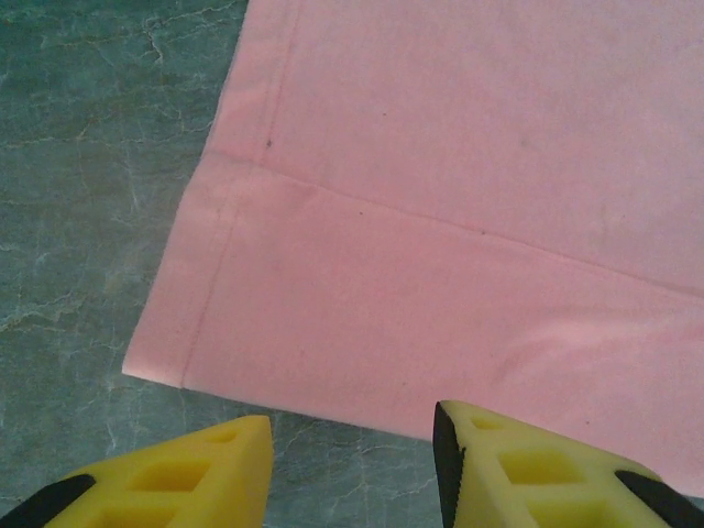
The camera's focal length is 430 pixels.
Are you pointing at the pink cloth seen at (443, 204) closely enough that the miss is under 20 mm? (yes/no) No
